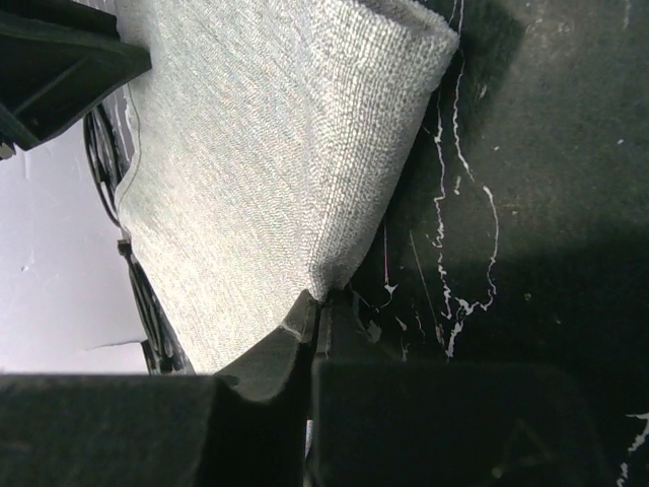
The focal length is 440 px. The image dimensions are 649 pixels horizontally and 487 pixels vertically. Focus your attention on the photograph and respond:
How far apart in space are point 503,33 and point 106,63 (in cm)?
23.9

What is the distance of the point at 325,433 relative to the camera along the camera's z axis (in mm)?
30

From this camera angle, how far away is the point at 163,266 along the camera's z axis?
31.6 cm

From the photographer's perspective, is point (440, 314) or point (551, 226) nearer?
point (551, 226)

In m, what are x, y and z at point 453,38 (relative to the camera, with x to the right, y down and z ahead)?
(0.024, -0.039, 0.082)

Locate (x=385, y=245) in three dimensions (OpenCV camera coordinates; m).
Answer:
(0.017, 0.000, 0.122)

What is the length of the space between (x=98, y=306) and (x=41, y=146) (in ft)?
0.79

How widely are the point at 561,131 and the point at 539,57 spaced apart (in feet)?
0.04

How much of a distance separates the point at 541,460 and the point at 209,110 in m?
0.20

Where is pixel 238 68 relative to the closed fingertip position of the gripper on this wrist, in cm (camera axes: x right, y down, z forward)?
(-3.0, -8.3, 1.4)

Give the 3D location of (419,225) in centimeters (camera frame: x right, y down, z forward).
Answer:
(2.4, -0.4, 10.8)

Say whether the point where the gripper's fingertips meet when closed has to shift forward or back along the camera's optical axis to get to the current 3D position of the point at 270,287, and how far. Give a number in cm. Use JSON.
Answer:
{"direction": "forward", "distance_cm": 4.5}

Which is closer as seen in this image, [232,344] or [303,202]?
[303,202]

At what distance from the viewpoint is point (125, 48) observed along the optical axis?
0.822ft

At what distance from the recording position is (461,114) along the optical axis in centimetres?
9.0

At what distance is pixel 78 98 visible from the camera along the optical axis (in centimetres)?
25.6

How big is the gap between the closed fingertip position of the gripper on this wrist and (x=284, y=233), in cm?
3.3

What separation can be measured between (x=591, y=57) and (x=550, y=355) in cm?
5.5

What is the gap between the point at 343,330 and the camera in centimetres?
10.4

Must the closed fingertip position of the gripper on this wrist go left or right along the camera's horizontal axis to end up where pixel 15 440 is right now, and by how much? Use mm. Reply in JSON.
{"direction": "left", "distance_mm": 21}

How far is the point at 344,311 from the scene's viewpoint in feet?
0.39

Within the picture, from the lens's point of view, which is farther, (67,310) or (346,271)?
(67,310)

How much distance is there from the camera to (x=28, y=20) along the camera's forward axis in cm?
21.7

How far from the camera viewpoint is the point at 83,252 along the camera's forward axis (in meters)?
0.64

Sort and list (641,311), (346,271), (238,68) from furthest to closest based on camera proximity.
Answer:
1. (238,68)
2. (346,271)
3. (641,311)

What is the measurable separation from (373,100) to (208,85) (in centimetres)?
12.5

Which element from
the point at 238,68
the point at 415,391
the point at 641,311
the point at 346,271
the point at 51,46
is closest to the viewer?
the point at 415,391
